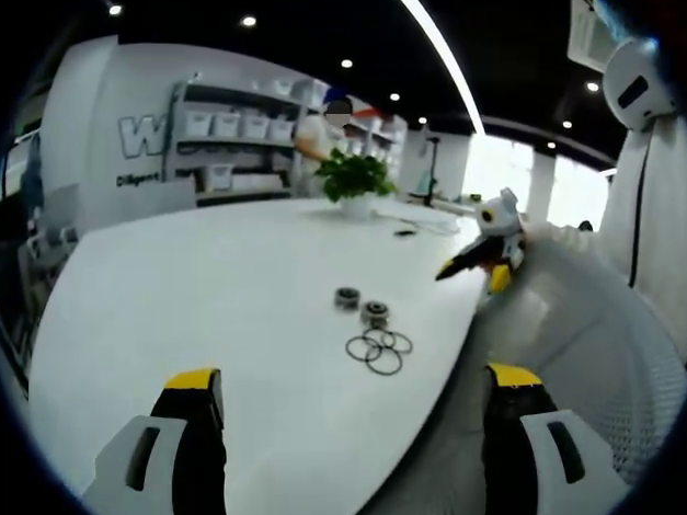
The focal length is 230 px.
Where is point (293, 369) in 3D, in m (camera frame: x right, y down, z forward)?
(-0.055, 0.120, 0.226)

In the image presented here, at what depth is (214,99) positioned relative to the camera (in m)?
1.776

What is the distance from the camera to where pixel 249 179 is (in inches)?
94.88

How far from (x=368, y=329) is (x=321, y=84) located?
10.667 ft

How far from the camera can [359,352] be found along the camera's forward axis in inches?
10.42

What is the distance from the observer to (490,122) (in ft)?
11.465

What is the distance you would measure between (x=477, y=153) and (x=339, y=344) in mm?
5516

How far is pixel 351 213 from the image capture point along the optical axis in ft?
3.341

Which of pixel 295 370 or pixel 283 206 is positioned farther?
pixel 283 206

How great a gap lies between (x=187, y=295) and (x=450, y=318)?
43.7 cm

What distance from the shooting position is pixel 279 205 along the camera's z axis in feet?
3.824

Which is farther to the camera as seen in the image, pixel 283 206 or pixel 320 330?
pixel 283 206

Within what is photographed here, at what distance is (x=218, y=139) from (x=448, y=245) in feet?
6.891

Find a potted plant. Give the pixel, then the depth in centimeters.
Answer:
(355,175), 92.4 centimeters

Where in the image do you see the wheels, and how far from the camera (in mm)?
(376, 312), 318 mm

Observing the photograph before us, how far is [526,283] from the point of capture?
0.290 m

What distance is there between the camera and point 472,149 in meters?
4.263

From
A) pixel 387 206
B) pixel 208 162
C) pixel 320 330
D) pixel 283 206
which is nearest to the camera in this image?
pixel 320 330

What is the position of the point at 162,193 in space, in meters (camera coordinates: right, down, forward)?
(-0.930, -0.333, 0.898)
